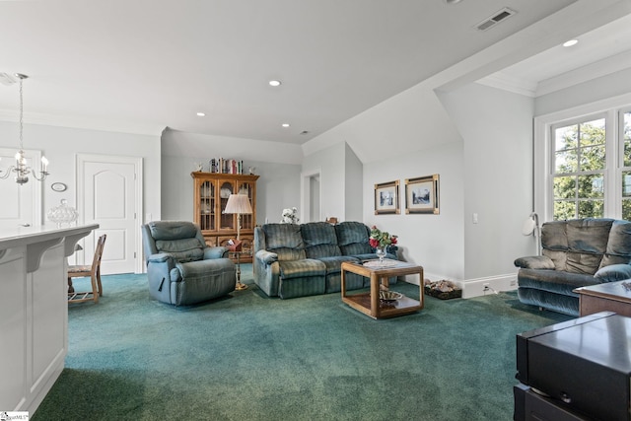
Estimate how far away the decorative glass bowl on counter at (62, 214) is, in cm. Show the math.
Opposite edges: (52, 225), (73, 206)
Actual size ≈ 19.4 cm
Size in pixels = √((73 - 52)² + (225 - 206)²) = 28 px
Focal length ≈ 310 px
Distance = focal length · actual size / size in pixels = 310 · 19.4 / 28 = 214.8 cm
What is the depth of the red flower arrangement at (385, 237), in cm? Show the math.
Opposite edges: (369, 237), (398, 237)
Actual size ≈ 34.0 cm
Size in pixels = 398 - 369 = 29 px
Distance = focal length · actual size / size in pixels = 310 · 34.0 / 29 = 363.4 cm
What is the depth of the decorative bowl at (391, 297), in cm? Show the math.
Opposite edges: (379, 293), (403, 296)
Actual size ≈ 26.6 cm
Size in pixels = √((403 - 379)² + (296 - 293)²) = 24 px
Distance = focal length · actual size / size in pixels = 310 · 26.6 / 24 = 343.6 cm
